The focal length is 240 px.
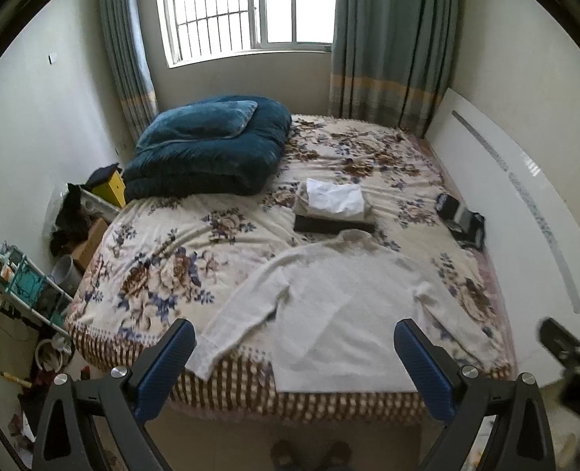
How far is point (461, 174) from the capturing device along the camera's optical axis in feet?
3.513

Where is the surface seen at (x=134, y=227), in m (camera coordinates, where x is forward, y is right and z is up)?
(0.914, -0.693, 0.044)

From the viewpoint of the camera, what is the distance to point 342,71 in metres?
1.331

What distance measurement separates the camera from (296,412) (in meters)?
0.494

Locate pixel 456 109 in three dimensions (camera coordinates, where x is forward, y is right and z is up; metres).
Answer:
(1.105, 1.049, 0.826)

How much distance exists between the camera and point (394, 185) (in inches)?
41.01

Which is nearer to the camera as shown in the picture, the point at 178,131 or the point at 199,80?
the point at 178,131

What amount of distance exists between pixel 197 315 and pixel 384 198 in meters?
0.865

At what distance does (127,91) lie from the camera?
4.583 feet

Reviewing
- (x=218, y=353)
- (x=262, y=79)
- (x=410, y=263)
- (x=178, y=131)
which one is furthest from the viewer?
(x=262, y=79)

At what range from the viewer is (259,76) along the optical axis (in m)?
1.518

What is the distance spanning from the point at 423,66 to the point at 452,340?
1648 millimetres

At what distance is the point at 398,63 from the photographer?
120.4 cm

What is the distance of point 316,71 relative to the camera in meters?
1.441

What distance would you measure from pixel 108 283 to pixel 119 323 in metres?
0.212

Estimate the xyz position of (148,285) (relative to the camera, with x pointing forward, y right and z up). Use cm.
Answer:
(72.7, -49.7, -16.8)

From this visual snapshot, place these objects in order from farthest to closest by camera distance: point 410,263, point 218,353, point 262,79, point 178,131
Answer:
1. point 262,79
2. point 178,131
3. point 410,263
4. point 218,353

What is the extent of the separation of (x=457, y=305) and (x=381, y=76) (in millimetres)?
1482

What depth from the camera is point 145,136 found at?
3.531 ft

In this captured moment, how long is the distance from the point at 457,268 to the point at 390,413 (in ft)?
1.936

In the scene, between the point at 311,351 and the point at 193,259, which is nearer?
the point at 311,351

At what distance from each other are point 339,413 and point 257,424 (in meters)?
0.516

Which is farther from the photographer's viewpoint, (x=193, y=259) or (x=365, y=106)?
(x=365, y=106)
